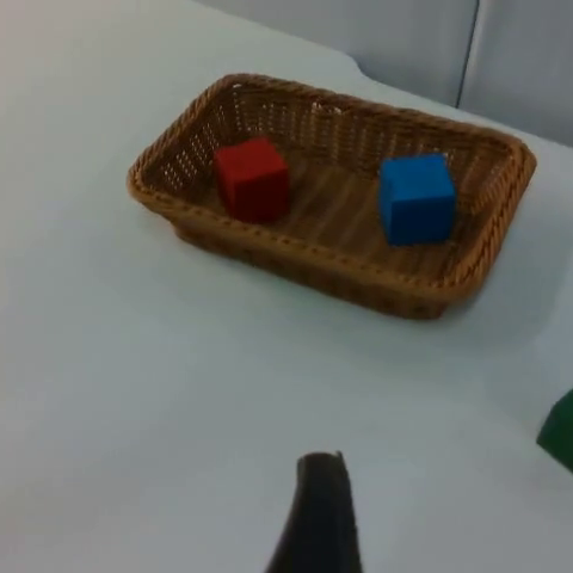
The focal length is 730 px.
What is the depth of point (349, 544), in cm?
8.7
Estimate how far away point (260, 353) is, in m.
0.542
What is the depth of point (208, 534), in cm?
45.3
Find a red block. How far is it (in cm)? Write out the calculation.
Position in the image: (250, 170)
Opposite edges: (245, 142), (261, 222)
Size in pixels = √((261 − 245)² + (222 − 142)²) = 82 px
True size ≈ 6.7 cm
Depth = focal length × true size / size in pixels = 730 × 6.7 / 82 = 59.6 cm
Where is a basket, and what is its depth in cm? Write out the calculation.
Position in the image: (334, 137)
Opposite edges: (166, 130), (502, 242)
Size in pixels = √((502 − 166)² + (242 − 130)²) = 354 px
True size ≈ 29.0 cm
Depth = focal length × true size / size in pixels = 730 × 29.0 / 354 = 59.8 cm
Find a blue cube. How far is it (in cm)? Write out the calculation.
Position in the image: (417, 191)
Opposite edges: (413, 157), (421, 242)
Size in pixels = √((421 − 413)² + (242 − 157)²) = 85 px
True size ≈ 6.8 cm
Depth = focal length × true size / size in pixels = 730 × 6.8 / 85 = 58.4 cm
